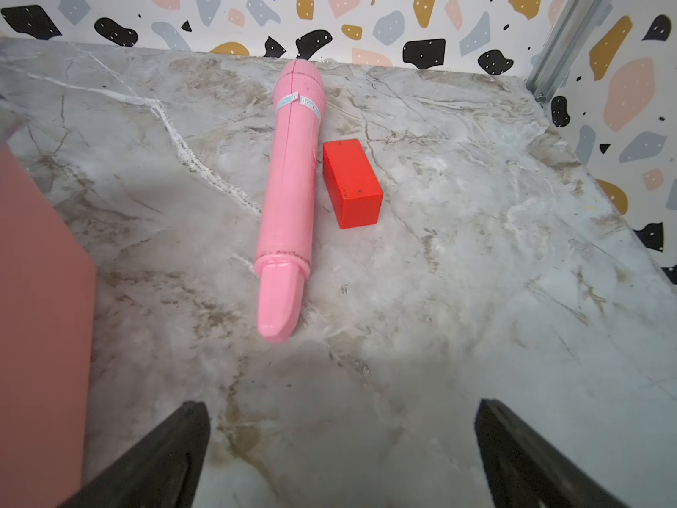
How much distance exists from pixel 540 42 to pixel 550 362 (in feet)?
1.28

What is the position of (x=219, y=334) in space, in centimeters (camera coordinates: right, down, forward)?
(-6.5, 4.1, 15.7)

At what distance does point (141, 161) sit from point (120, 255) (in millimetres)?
87

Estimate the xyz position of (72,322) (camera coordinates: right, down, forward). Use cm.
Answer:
(-12.4, 3.0, 13.5)

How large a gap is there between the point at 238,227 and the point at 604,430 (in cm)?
23.3

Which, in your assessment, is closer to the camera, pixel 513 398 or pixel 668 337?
pixel 513 398

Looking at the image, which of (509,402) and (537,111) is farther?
(537,111)

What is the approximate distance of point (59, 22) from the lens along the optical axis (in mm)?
352

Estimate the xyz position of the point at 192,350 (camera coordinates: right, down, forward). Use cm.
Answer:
(-7.7, 4.7, 15.1)

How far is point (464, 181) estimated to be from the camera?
0.779 feet

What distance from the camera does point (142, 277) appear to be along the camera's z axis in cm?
17.3

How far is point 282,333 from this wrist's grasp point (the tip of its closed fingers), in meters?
0.06

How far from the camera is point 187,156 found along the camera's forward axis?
0.770 feet

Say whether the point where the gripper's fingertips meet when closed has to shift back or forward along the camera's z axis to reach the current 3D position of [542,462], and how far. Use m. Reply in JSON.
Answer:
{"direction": "back", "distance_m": 0.029}

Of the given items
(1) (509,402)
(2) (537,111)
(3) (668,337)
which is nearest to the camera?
(1) (509,402)

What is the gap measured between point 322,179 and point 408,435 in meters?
0.17

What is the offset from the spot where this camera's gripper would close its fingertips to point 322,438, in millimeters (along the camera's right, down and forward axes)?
(-10, 30, 38)

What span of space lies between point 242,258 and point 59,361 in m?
0.09

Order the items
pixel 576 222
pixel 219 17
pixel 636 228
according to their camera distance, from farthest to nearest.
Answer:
pixel 219 17 → pixel 636 228 → pixel 576 222

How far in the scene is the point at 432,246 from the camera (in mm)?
198

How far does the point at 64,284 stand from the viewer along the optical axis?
135 mm

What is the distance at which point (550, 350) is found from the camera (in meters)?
0.16

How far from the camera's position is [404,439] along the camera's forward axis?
134 millimetres

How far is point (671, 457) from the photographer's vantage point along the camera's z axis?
0.444ft

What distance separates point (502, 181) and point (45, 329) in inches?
11.69

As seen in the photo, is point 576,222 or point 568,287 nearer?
point 568,287

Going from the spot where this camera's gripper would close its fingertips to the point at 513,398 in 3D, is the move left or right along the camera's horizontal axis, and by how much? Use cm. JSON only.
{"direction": "right", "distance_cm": 8.8}
